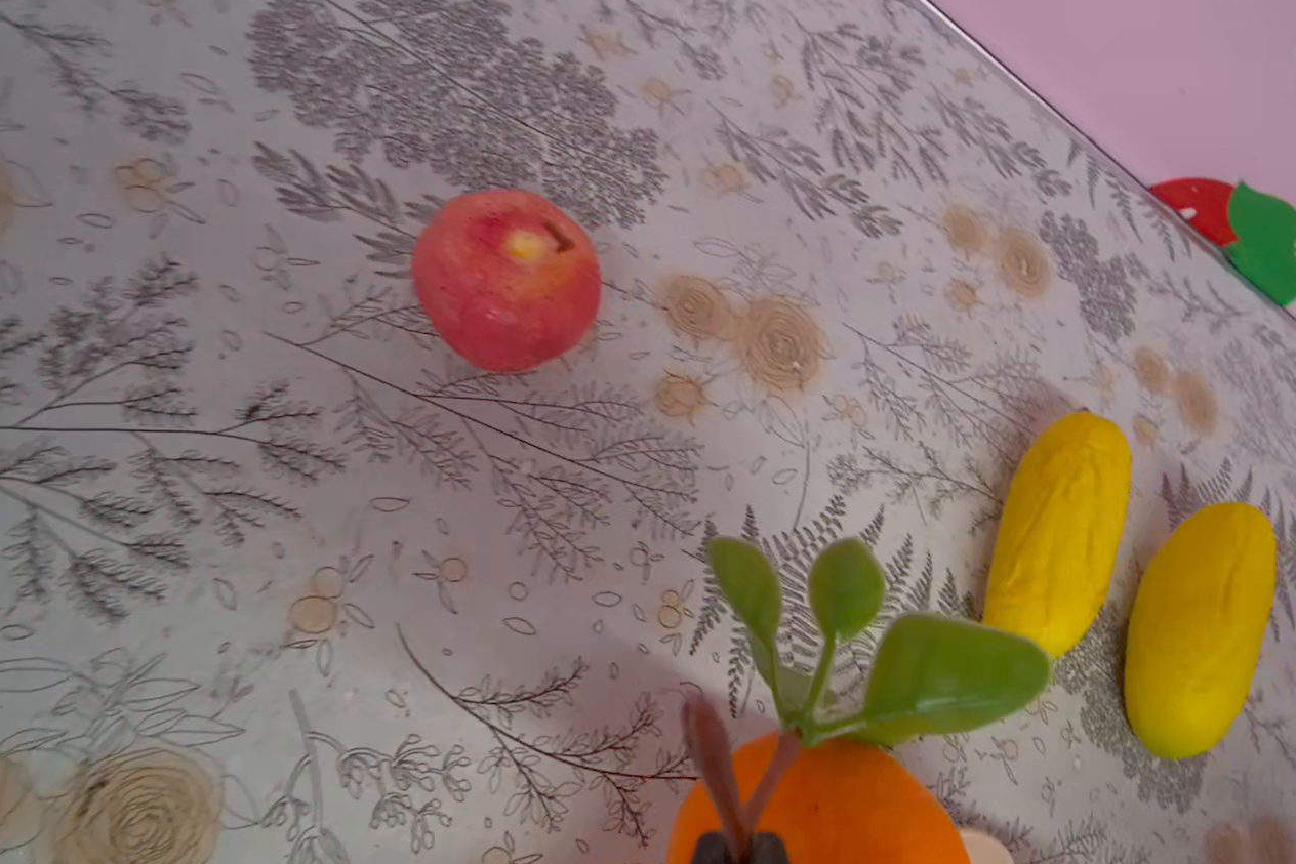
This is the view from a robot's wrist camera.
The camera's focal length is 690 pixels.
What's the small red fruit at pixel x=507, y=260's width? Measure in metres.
0.055 metres

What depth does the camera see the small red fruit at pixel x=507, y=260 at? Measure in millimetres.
215 millimetres

